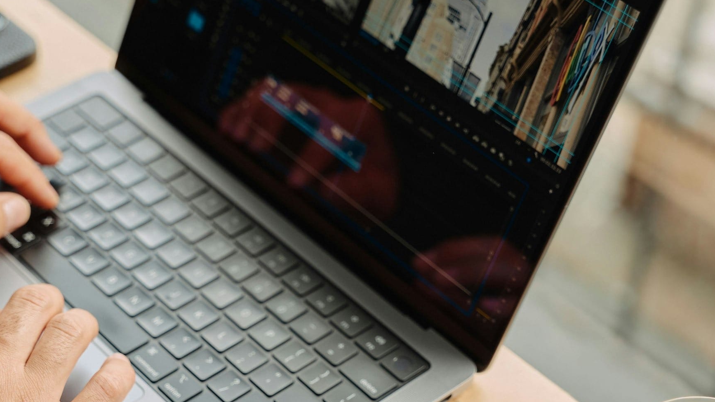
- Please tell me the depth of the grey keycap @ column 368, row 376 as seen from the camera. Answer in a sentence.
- The camera depth at the grey keycap @ column 368, row 376 is 636 millimeters.
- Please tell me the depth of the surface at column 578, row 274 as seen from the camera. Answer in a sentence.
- The camera depth at the surface at column 578, row 274 is 848 millimeters.
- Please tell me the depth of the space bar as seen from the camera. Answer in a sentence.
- The camera depth at the space bar is 653 millimeters.
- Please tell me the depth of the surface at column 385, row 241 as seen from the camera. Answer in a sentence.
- The camera depth at the surface at column 385, row 241 is 674 millimeters.
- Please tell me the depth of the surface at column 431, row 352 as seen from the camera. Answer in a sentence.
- The camera depth at the surface at column 431, row 352 is 652 millimeters.
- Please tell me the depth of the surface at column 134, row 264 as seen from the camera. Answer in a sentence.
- The camera depth at the surface at column 134, row 264 is 669 millimeters.
